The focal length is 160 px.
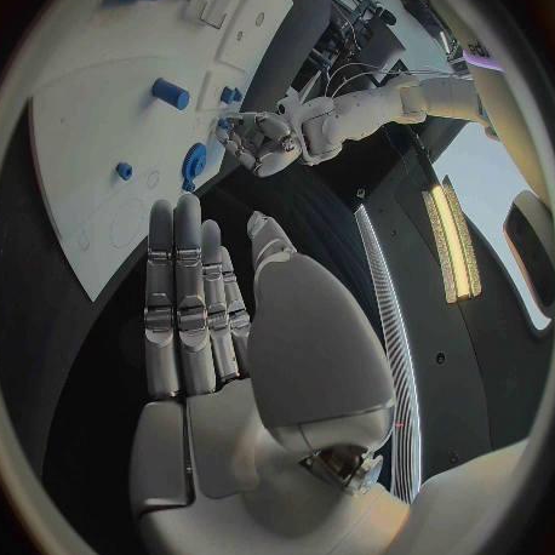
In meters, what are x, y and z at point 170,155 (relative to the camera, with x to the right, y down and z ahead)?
(-0.157, -0.146, 0.184)

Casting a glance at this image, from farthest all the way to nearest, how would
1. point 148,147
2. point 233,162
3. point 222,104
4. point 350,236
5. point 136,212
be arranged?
point 350,236 > point 233,162 > point 222,104 > point 136,212 > point 148,147

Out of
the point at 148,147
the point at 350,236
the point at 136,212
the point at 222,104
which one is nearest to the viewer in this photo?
the point at 148,147

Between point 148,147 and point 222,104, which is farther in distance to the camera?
point 222,104

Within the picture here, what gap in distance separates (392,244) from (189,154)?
8.849ft

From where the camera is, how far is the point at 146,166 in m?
0.148

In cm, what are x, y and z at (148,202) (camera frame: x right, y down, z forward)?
(-19.5, -9.2, 19.1)

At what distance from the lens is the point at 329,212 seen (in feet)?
6.760

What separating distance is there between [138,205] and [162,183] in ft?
0.169

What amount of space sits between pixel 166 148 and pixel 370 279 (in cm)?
247.8

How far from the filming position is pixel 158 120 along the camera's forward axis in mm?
124

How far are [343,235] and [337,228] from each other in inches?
5.06

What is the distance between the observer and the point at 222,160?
401 millimetres

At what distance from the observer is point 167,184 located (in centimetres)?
21.8

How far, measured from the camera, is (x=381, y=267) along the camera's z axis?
85.50 inches

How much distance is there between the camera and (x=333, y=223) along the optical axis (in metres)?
1.996

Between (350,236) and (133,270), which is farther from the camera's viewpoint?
(350,236)

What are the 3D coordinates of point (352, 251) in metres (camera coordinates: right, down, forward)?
(0.991, -0.279, 2.037)

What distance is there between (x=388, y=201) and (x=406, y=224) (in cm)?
66.1

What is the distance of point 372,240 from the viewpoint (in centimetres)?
252.0

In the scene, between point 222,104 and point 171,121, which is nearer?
point 171,121

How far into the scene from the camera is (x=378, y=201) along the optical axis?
2671mm

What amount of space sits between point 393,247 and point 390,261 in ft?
0.611
